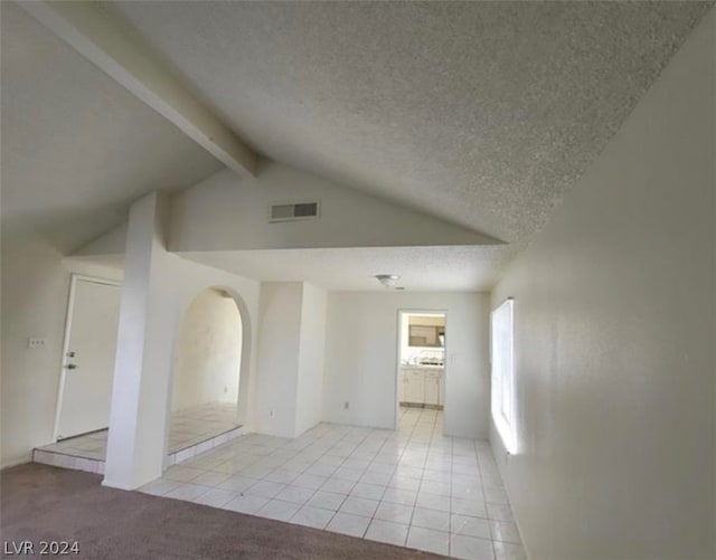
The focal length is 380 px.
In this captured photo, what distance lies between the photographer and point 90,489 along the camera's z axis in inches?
134

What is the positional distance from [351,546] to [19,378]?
3.82 meters

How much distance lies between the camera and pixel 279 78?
1.82 m

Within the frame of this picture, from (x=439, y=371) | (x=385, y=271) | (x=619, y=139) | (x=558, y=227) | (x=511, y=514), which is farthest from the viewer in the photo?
(x=439, y=371)

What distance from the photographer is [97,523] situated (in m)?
2.83

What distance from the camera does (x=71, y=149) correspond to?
2.87 m

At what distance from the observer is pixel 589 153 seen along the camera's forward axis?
4.87 feet

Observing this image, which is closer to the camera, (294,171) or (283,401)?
(294,171)

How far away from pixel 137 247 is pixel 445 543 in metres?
3.70

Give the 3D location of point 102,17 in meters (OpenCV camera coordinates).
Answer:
(-1.21, -1.24, 1.78)

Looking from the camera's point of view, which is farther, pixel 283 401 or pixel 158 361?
pixel 283 401

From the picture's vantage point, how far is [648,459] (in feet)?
3.33

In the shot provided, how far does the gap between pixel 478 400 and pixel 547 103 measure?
16.5 feet

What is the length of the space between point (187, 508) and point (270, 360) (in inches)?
97.4

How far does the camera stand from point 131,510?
304 centimetres

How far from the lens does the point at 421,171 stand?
2.26 meters

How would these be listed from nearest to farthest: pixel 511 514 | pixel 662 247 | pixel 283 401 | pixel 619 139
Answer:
pixel 662 247
pixel 619 139
pixel 511 514
pixel 283 401

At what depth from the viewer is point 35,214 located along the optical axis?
11.7 ft

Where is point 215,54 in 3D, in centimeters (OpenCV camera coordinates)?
(-69, -110, 183)

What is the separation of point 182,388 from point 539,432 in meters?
5.52

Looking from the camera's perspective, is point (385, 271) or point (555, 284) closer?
point (555, 284)

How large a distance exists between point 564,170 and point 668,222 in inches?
33.6

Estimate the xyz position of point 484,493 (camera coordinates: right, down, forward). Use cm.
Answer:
(122, 205, 360)
